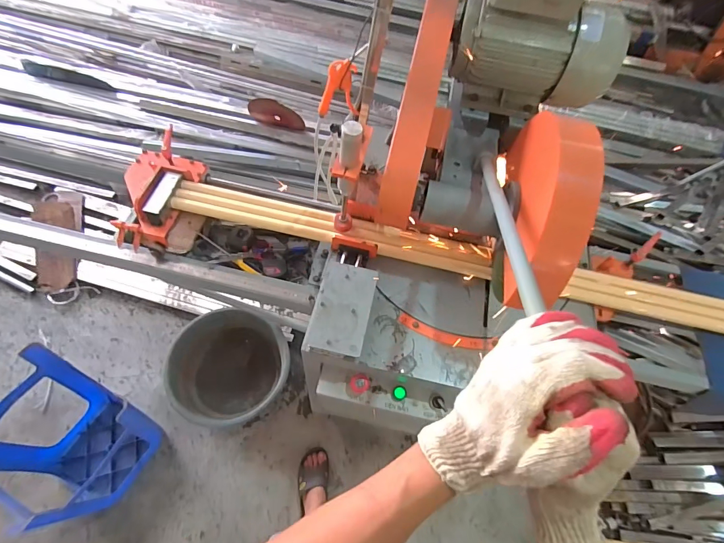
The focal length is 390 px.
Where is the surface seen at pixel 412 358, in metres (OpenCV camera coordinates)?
(0.104, 0.179, 0.808)

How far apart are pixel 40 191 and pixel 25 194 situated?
0.262ft

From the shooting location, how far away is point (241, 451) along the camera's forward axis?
136.2 cm

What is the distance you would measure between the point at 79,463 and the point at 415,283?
50.63 inches

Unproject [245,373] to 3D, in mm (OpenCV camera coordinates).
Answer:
(-429, 375, 1439)

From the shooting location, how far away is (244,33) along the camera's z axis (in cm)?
227.4

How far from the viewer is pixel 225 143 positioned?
195.1 cm

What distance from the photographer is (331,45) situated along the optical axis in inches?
92.43

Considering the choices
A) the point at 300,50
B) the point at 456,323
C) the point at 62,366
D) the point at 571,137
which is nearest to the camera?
the point at 571,137

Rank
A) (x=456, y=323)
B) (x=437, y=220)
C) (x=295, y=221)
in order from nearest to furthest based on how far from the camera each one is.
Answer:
(x=437, y=220) < (x=456, y=323) < (x=295, y=221)

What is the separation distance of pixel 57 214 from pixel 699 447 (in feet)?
9.093

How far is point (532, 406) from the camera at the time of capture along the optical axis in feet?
0.876

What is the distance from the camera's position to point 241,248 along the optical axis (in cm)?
101.5

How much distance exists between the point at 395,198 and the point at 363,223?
0.222 metres

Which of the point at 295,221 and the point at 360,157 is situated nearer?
the point at 360,157

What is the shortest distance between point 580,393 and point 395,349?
1.854 ft

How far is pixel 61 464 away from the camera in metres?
1.258

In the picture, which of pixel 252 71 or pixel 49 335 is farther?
pixel 252 71

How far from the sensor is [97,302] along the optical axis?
1.610m

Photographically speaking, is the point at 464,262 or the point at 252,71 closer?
the point at 464,262

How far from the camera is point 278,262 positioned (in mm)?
1024

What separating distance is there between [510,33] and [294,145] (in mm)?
1248

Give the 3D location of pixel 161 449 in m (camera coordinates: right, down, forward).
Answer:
(-0.672, 0.596, 1.310)
